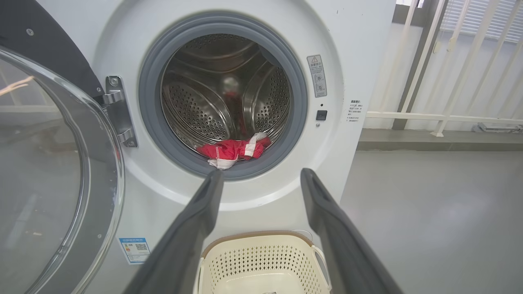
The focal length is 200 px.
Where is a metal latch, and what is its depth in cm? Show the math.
Pixel: (115, 108)
Edges: (107, 76), (124, 145)
Apparent size = √((124 - 107)² + (145 - 76)²) = 71 px
Actual size ≈ 13.0 cm
Depth = focal length × actual size / apparent size = 200 × 13.0 / 71 = 36.6 cm
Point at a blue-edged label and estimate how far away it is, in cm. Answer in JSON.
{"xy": [135, 246], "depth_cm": 52.0}
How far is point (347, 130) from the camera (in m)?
0.43
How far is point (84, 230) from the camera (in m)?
0.27
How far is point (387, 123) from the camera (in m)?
1.44
